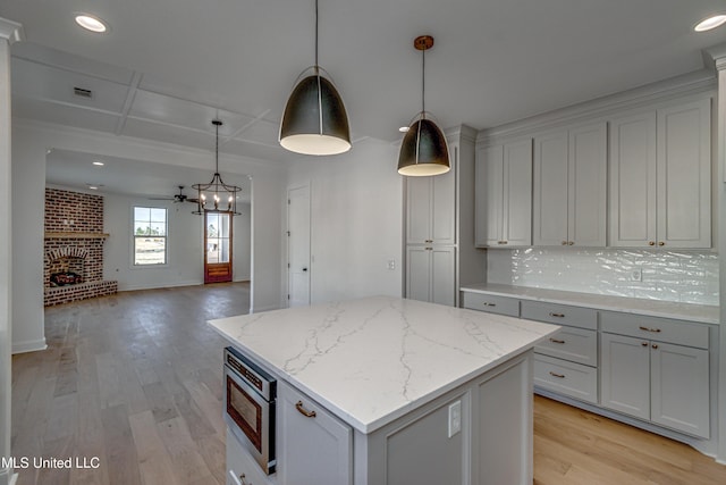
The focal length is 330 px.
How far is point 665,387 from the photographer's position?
7.56 ft

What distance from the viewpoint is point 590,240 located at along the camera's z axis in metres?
2.90

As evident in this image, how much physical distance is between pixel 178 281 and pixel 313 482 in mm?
10333

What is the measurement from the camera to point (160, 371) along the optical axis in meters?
3.49

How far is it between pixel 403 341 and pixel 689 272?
8.57 feet

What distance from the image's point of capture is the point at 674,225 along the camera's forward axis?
247 centimetres

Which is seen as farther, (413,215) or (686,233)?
(413,215)

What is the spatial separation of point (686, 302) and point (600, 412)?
1.10m

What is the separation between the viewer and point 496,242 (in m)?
3.51

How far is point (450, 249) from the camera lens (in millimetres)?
3535

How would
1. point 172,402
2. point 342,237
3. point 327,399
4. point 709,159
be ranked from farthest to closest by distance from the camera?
point 342,237, point 172,402, point 709,159, point 327,399

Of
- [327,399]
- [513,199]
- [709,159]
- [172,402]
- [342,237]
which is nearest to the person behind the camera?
[327,399]

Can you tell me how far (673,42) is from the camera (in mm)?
2031

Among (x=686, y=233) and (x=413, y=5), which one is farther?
(x=686, y=233)

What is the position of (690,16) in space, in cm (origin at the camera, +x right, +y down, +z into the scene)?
(178, -123, 180)

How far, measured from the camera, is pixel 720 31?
1919 mm

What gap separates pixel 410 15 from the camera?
181cm

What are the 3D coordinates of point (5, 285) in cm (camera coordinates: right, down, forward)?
(-199, 24, 184)

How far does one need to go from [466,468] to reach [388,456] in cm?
49

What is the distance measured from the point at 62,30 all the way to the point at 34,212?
3153 millimetres

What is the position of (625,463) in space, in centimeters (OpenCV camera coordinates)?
(167, 141, 211)

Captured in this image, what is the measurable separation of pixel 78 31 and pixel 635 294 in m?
4.47

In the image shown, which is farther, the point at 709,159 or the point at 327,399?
the point at 709,159
